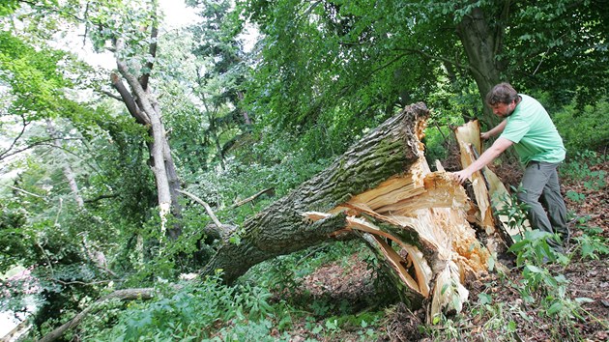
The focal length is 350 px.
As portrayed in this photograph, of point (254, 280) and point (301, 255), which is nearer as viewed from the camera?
point (254, 280)

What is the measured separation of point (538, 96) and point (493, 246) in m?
5.40

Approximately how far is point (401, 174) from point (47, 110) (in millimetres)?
7439

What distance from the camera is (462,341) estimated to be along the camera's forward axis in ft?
7.95

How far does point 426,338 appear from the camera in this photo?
8.69 ft

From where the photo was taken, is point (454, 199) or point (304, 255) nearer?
point (454, 199)

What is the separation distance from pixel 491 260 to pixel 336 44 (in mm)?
4769

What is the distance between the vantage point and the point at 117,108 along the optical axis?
19969 mm

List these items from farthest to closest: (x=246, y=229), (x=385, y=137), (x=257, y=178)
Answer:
(x=257, y=178) > (x=246, y=229) > (x=385, y=137)

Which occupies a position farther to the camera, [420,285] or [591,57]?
[591,57]

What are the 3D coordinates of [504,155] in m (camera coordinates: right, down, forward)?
(3.14, -0.25, 5.50)

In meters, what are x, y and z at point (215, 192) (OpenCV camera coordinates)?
(-2.15, 0.52, 8.42)

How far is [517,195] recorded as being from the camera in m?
3.32

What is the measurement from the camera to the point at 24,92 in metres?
6.65

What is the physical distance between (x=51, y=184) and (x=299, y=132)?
64.4 feet

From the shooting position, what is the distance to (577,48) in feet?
17.1

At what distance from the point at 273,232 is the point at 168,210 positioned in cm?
450

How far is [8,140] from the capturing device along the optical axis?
13531 mm

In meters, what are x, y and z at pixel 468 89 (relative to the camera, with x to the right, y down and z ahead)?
(3.37, -1.68, 7.20)

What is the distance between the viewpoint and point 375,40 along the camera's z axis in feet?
21.2

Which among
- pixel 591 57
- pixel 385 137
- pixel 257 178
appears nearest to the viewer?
pixel 385 137

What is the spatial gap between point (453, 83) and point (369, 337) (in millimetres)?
5556

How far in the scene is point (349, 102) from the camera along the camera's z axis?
7.04 m
